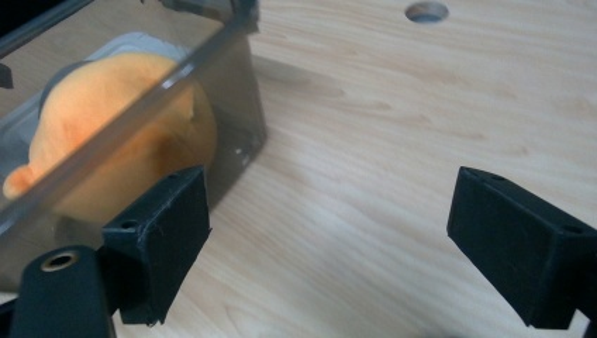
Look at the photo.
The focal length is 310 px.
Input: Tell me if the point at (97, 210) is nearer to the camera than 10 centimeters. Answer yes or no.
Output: No.
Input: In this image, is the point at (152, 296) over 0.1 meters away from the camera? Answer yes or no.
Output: No.
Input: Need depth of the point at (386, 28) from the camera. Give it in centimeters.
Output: 36.5 centimeters.
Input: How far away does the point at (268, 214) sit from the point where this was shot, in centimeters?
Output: 25.0 centimeters.
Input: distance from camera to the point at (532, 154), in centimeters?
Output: 24.3 centimeters.
